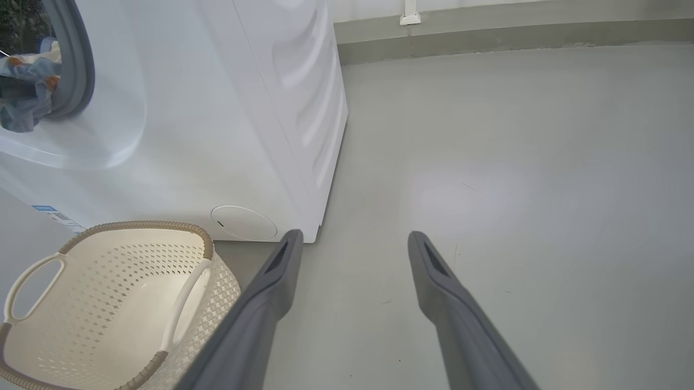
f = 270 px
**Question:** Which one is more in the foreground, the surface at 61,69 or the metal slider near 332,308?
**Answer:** The camera can't see the metal slider from here.

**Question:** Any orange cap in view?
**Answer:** No

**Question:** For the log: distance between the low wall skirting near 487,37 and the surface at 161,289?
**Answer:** roughly 102.9 cm

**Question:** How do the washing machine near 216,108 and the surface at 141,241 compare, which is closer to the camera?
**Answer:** That would be the washing machine near 216,108.

